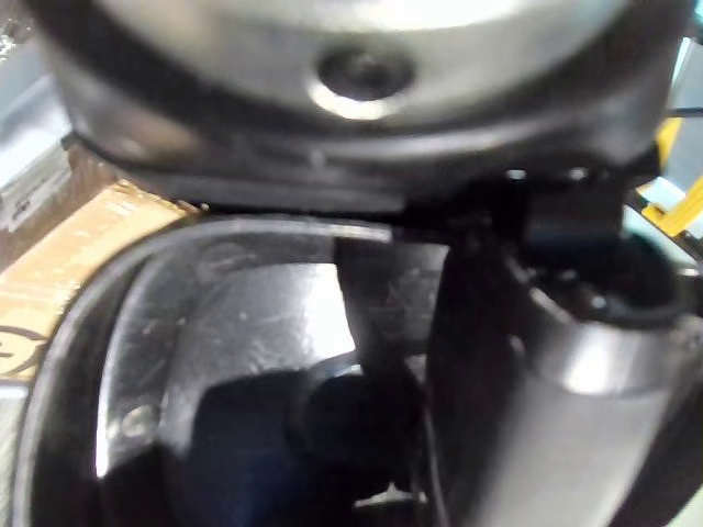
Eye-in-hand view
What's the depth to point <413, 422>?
Around 10.7 cm.
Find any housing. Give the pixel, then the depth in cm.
<220, 362>, 10.2 cm
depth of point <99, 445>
I'd estimate 9.2 cm.
